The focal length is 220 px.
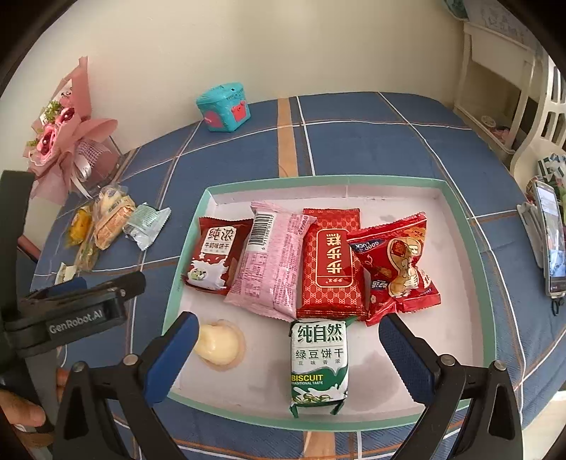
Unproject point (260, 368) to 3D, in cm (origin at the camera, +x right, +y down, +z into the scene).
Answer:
(-2.2, 10.2, 16.6)

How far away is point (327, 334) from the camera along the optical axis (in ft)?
0.481

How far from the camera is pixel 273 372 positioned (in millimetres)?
163

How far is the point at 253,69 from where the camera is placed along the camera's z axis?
0.357 meters

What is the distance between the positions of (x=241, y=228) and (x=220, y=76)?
410 mm

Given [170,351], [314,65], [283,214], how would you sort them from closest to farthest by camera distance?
[170,351], [283,214], [314,65]

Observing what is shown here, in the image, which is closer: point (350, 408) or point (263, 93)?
point (350, 408)

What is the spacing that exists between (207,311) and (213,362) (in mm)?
59

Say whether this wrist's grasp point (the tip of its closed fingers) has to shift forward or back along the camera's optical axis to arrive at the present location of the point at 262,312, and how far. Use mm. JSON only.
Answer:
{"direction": "forward", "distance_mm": 48}

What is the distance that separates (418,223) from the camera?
0.157m

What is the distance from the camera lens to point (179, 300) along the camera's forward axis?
19.3 cm

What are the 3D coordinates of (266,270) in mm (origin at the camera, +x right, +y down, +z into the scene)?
(-17, 17, 174)

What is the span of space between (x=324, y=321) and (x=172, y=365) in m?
0.112

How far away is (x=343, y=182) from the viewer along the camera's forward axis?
0.226 metres

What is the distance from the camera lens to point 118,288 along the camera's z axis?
0.096 metres

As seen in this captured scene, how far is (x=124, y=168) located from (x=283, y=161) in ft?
1.433

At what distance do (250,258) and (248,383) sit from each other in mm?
109

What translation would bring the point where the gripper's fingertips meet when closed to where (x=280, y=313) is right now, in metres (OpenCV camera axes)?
(-0.006, 0.017, 0.046)

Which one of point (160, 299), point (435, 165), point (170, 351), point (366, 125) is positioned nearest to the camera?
point (170, 351)

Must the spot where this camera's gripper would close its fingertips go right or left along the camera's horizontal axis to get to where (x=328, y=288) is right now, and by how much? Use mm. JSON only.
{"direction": "right", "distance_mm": 34}

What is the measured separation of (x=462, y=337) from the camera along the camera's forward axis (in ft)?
0.462

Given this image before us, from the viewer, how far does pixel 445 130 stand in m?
0.294

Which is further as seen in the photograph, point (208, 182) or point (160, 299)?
point (208, 182)

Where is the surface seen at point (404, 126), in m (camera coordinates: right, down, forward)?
(0.213, -0.221, 0.305)

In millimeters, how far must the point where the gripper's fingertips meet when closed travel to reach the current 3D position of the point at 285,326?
61

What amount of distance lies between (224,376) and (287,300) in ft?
0.301

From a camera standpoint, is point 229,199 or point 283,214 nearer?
point 283,214
